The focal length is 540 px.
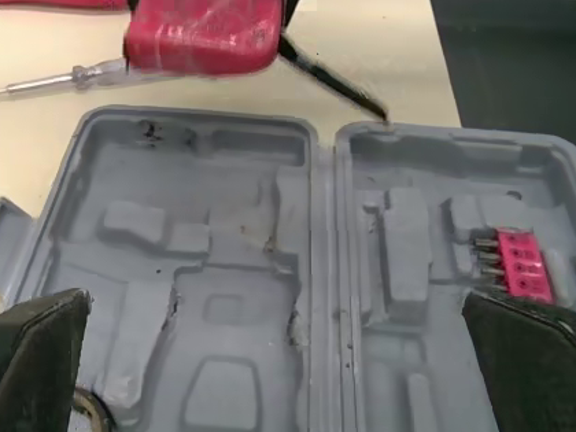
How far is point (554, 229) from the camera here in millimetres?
258

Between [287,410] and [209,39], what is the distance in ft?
0.462

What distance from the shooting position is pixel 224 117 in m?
0.277

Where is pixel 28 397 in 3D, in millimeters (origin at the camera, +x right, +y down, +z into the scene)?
(-34, 24, 67)

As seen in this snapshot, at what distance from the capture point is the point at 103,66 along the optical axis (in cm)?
32.0

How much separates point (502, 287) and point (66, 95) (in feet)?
0.841

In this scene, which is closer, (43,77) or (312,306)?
(312,306)

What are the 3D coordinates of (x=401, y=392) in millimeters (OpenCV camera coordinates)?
(42, 66, 202)

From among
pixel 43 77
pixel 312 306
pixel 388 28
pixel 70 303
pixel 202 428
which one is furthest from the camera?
pixel 388 28

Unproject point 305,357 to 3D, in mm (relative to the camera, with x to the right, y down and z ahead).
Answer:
(6, 53, 200)

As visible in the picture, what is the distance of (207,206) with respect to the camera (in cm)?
25.7

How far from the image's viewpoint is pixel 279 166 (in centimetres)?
27.4

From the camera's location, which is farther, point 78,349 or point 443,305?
point 443,305

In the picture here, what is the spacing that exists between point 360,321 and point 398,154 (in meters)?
0.104

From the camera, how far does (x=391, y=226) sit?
0.240m

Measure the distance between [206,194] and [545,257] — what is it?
0.153 meters

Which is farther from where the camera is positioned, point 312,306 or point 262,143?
point 262,143

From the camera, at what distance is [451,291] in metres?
0.232

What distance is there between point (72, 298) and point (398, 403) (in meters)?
0.145

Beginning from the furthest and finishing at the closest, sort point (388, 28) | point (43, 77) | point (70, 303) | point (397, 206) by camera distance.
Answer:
point (388, 28) > point (43, 77) > point (397, 206) > point (70, 303)

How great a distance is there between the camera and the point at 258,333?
21.5 centimetres

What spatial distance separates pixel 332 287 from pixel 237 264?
43 millimetres

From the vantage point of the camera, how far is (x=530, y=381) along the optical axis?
82 mm
